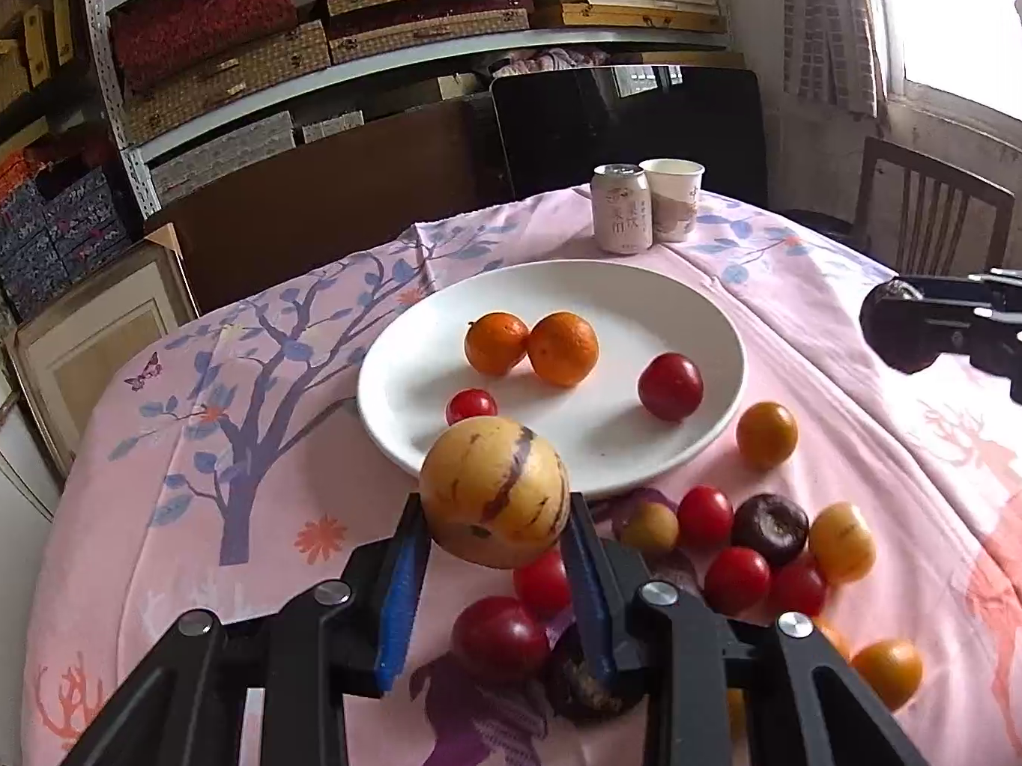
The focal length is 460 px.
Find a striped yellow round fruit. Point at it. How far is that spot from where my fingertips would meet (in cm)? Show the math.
Where the fingertips would meet: pixel (493, 514), depth ≈ 13.1 cm
Striped yellow round fruit: pixel (493, 480), depth ≈ 9.8 cm
Forward = object depth - fingertip depth = 9.8 - 13.1 = -3.3 cm
Right of the fingertips ≈ 0.0 cm
Down from the fingertips ≈ -1.6 cm
Distance = √(forward² + right² + down²) = √((-3.3)² + 0.0² + (-1.6)²) = 3.7 cm
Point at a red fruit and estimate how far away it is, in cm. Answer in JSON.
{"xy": [497, 639], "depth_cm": 15.7}
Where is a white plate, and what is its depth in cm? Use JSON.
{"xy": [614, 445], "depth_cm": 25.4}
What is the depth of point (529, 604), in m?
0.183
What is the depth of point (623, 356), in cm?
32.2
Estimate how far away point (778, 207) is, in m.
1.345
